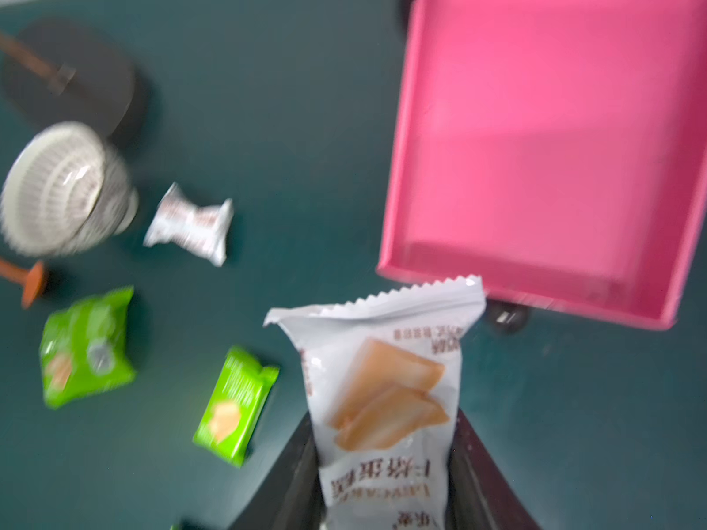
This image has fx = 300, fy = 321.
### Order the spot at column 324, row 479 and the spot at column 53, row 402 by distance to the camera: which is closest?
The spot at column 324, row 479.

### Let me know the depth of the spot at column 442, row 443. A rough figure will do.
8 cm.

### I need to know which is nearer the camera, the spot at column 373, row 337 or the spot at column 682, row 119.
The spot at column 373, row 337.

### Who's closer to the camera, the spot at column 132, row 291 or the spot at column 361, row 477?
The spot at column 361, row 477.

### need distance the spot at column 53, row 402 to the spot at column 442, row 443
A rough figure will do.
38 cm.

